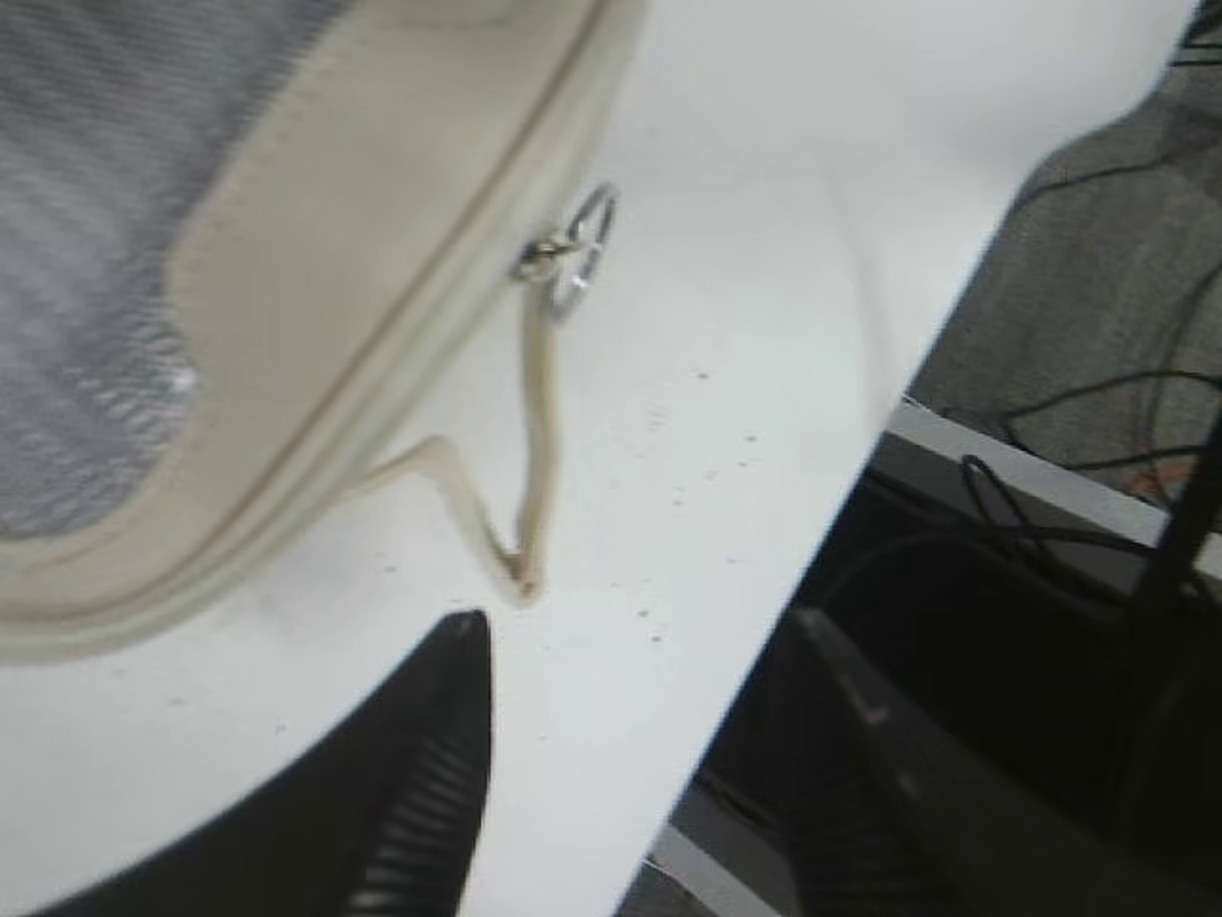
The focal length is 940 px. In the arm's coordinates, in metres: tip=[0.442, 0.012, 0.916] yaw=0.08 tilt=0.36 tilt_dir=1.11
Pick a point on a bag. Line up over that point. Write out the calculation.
Bag: at (270, 201)
Where the gripper would land: (520, 502)
Offset right in the image ≈ -0.046 m
Offset up in the image ≈ 0.062 m
Image right, in the arm's axes = (cos(yaw), sin(yaw)) = (cos(0.08), sin(0.08)) = (0.997, 0.080)
Image up, in the arm's axes = (-sin(yaw), cos(yaw)) = (-0.080, 0.997)
Move = offset right × image right + offset up × image up = -0.046 × (0.997, 0.080) + 0.062 × (-0.080, 0.997) = (-0.051, 0.058) m
Goal = tip + move = (0.442, 0.012) + (-0.051, 0.058) = (0.391, 0.070) m
Length of the move = √((-0.051)² + 0.058²) = 0.077 m
Lined up before the move (within 0.02 m)? 0.077 ≥ 0.02, so no
